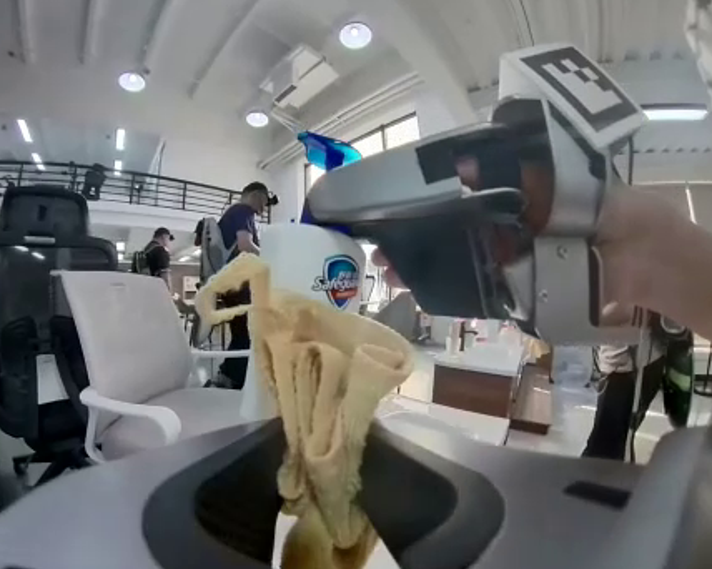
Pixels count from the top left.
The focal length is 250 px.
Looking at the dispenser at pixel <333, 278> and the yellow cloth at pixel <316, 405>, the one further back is the dispenser.
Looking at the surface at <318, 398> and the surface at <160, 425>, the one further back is the surface at <160, 425>.
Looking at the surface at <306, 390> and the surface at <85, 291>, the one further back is the surface at <85, 291>.
